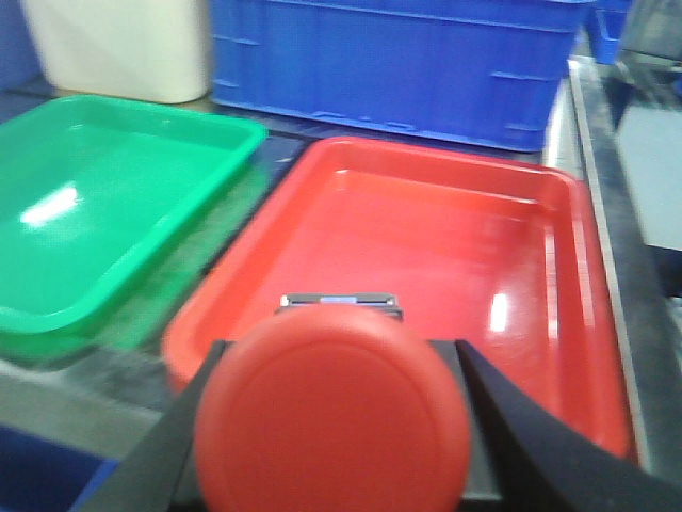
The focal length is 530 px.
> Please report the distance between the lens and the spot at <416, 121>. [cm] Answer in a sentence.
The spot at <416, 121> has a depth from the camera of 61.1 centimeters.
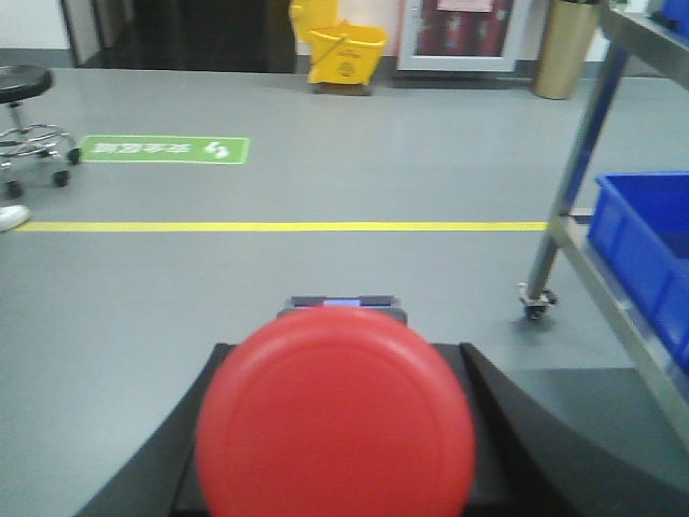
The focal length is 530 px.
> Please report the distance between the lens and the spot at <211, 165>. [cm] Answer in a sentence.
The spot at <211, 165> has a depth from the camera of 234.9 centimeters.
